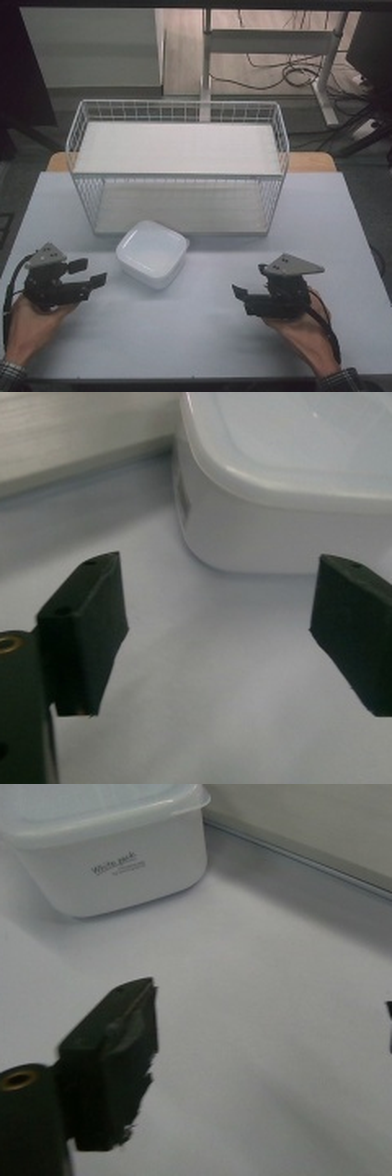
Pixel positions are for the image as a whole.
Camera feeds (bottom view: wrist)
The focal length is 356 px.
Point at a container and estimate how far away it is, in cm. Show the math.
Pixel: (101, 847)
Opposite edges: (15, 850), (206, 850)
Apparent size = 206 − 15 = 191 px
True size ≈ 10.5 cm
Depth = focal length × true size ÷ apparent size = 356 × 10.5 ÷ 191 = 19.6 cm
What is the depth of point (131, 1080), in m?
0.076
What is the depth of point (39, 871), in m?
0.193
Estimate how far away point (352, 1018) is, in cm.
17.6
